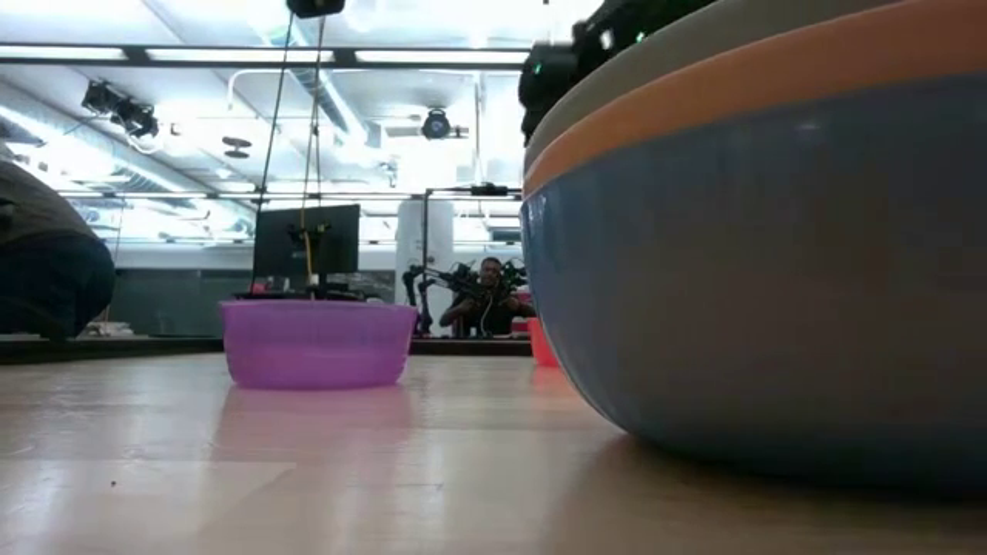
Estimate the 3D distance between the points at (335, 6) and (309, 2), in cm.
2.8
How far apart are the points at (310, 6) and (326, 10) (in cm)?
1.5
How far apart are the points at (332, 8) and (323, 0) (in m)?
0.01
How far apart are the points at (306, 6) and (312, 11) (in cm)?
0.8
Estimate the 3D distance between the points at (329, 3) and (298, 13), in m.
0.05
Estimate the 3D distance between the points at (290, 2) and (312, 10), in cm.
2.3
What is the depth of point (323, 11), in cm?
51.8
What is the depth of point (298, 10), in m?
0.49
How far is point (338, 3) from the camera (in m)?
0.53
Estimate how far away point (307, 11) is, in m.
0.51
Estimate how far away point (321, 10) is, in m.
0.52
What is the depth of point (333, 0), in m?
0.53
